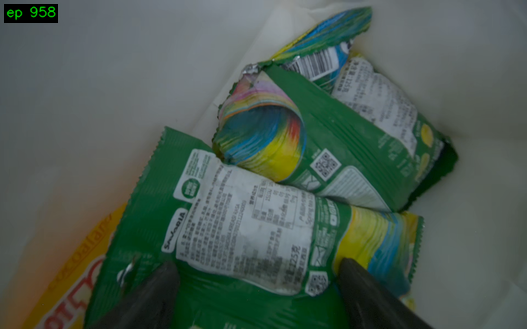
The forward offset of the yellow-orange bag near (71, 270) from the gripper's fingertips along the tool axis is 0.8 cm.
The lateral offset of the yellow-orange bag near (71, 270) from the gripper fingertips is 10.6 cm to the left.
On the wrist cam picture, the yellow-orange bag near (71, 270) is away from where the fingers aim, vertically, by 1.1 cm down.
